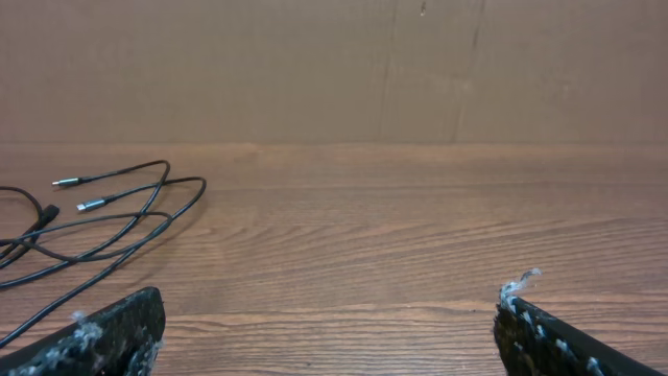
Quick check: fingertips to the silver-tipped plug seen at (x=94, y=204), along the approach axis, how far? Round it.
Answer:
30 cm or so.
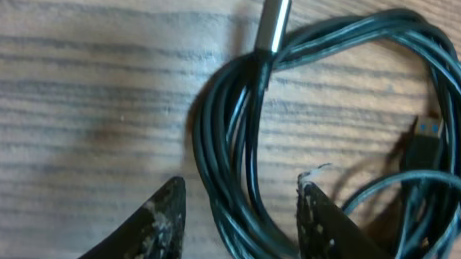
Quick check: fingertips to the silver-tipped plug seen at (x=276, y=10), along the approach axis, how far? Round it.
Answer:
5 cm or so.
